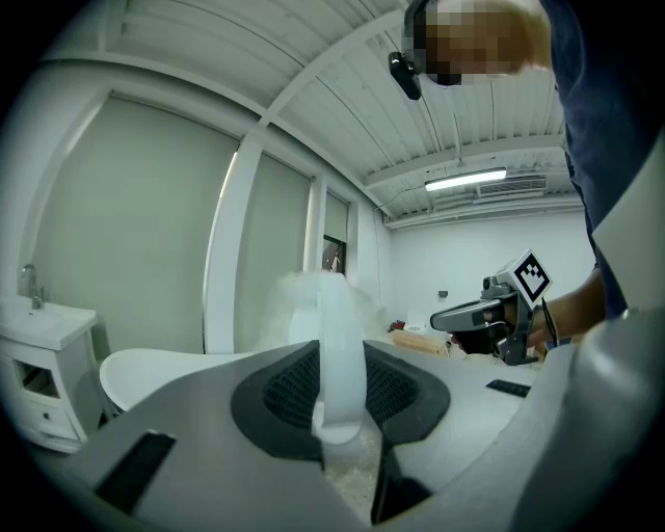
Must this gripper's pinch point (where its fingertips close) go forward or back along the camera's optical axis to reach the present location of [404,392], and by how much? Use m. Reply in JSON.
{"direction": "back", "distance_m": 0.046}

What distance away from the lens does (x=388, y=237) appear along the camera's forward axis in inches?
128.69

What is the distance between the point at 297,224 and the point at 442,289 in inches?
112.29

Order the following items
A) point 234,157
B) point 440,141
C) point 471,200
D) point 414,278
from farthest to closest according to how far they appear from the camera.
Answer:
point 414,278 → point 471,200 → point 440,141 → point 234,157

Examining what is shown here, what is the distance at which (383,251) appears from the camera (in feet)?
10.03

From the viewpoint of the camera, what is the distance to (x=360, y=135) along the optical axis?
147.6 centimetres

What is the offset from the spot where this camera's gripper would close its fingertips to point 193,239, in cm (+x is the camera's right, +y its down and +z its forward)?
(-104.9, -25.7, 82.2)

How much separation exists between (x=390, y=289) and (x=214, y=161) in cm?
345.5

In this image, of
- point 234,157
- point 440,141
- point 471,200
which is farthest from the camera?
point 471,200

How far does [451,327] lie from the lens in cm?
18.9

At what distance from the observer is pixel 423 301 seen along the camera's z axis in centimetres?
286.5

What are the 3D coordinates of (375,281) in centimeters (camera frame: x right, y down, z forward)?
(73.8, 25.4, 271.3)

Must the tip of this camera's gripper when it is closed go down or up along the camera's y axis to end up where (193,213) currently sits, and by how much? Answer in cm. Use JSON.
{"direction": "up", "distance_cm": 45.6}

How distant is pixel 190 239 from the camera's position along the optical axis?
914 millimetres

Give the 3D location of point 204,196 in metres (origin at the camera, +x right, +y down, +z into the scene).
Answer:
(-1.024, -0.553, 0.972)

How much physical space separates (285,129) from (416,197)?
2.50 metres

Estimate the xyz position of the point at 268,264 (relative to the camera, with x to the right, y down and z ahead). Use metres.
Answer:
(-0.627, -0.022, 1.444)

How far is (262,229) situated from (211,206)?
49.4 centimetres

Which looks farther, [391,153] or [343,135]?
[391,153]

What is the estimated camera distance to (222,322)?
3.223ft

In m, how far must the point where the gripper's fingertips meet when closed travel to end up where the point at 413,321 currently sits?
3.03

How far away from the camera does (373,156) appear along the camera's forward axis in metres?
1.79

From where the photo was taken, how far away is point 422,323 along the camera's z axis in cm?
248.6

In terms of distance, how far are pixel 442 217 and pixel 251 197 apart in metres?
3.11

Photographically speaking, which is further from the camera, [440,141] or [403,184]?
[403,184]

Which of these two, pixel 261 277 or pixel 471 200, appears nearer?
pixel 261 277

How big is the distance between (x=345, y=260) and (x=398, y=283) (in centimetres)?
151.3
